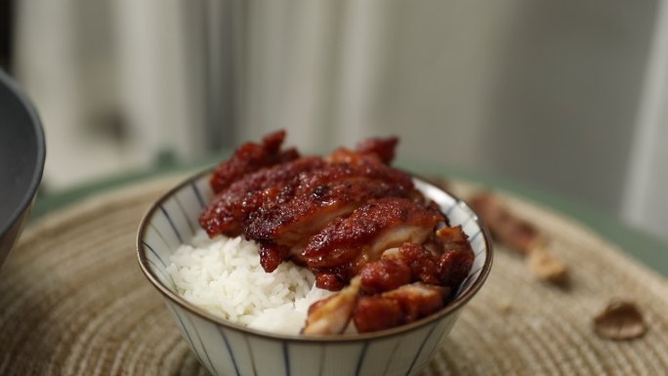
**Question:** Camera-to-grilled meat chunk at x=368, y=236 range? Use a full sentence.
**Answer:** The scene depth at the grilled meat chunk at x=368, y=236 is 33.8 cm.

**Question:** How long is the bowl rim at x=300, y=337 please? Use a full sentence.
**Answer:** Judging from the image, the bowl rim at x=300, y=337 is about 10.5 cm long.

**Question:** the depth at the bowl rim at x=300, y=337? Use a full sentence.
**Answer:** The scene depth at the bowl rim at x=300, y=337 is 31.0 cm.

